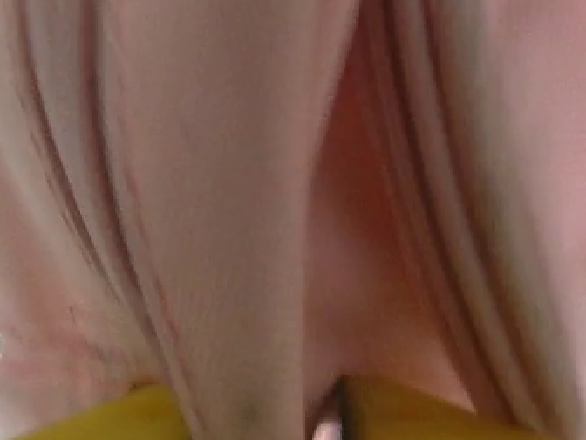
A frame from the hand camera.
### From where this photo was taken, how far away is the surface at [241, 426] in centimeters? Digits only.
6.9

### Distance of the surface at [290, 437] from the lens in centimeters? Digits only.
7.0

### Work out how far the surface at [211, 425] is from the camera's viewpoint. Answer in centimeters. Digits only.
7.0

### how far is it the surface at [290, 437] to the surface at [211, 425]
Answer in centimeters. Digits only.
0.8

